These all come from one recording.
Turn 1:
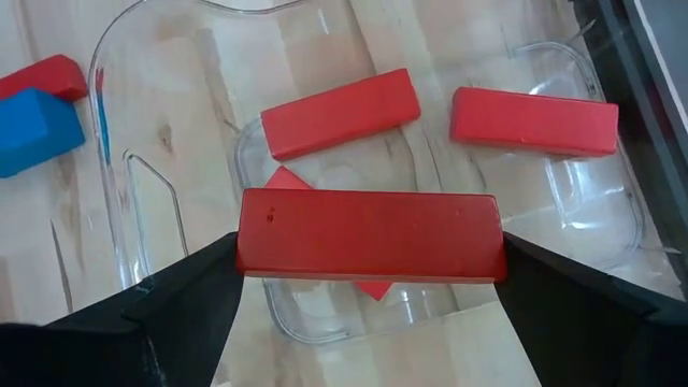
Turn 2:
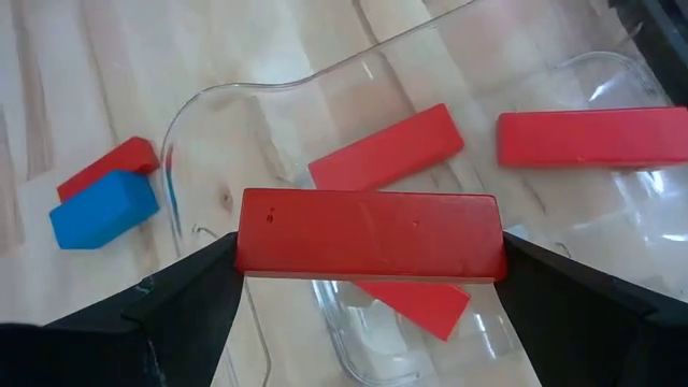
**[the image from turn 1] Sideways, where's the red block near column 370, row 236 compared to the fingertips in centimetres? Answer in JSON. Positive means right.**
{"right_cm": -0.3}

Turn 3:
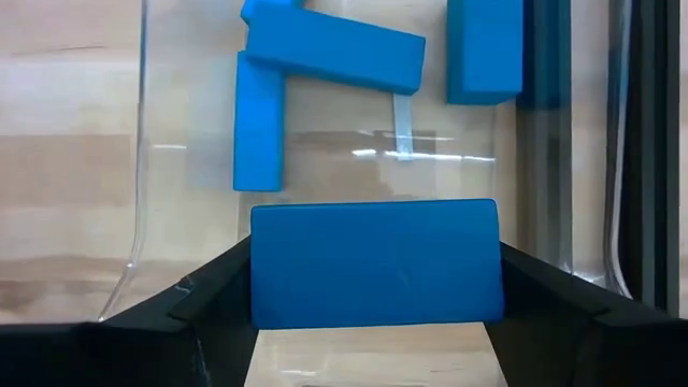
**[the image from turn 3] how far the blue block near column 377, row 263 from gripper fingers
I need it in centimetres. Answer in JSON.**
{"result_cm": 2.7}

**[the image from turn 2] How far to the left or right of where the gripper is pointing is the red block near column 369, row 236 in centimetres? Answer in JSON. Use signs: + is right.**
{"right_cm": -0.3}

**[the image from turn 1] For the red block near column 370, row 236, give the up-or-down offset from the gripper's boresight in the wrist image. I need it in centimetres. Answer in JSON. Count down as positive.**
{"down_cm": -1.1}

